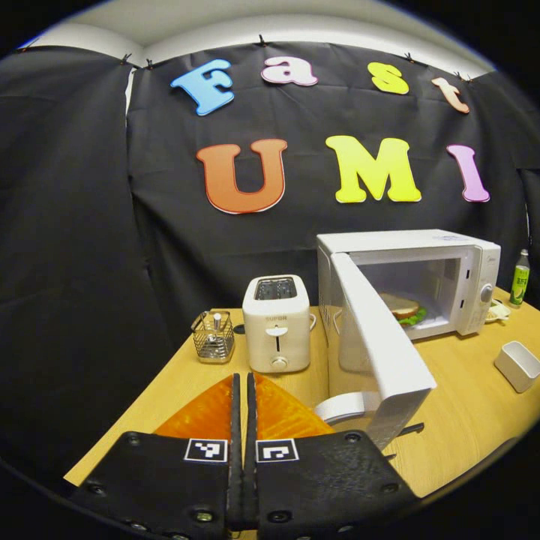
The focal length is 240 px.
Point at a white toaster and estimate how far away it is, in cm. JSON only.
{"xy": [277, 295], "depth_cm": 44.0}
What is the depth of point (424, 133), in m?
0.61
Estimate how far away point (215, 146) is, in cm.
70.5
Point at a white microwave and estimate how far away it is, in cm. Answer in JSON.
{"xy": [423, 280], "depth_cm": 51.5}
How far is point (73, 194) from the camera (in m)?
0.52
